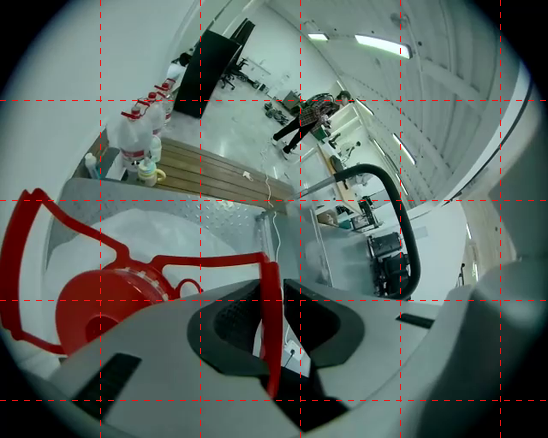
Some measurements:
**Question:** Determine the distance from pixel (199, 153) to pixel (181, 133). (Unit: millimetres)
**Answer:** Best guess: 440 mm.

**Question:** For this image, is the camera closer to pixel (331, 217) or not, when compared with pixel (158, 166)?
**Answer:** no

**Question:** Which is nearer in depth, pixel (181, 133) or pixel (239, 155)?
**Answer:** Pixel (181, 133).

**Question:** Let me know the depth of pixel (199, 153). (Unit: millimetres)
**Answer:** 1085 mm, roughly.

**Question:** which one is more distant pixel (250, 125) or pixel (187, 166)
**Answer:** Pixel (250, 125) is further.

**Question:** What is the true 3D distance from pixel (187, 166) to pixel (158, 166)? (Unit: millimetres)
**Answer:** roughly 242 mm

